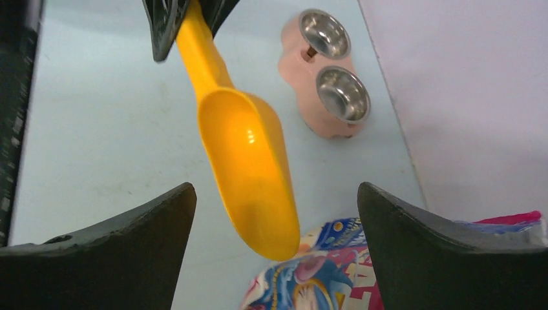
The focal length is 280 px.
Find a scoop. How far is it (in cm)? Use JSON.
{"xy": [238, 122], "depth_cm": 19.2}
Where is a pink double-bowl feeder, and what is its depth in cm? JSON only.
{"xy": [316, 69], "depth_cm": 54.9}
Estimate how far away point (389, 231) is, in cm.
10.8
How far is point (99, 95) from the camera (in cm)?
40.4
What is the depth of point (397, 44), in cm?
71.3
